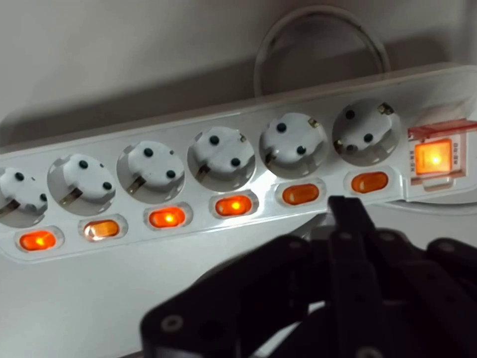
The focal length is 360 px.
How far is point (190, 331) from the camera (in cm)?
8.3
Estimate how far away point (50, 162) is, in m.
0.21
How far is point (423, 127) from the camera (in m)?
0.21
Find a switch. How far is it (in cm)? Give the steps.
Pixel: (369, 182)
Endpoints: (351, 185), (388, 180)
Span in the image = sqrt((388 - 351)^2 + (185 - 180)^2) = 37 px
Actual span ≈ 2.3 cm
Depth = focal length * actual span / span in the image = 360 * 2.3 / 37 = 22.4 cm
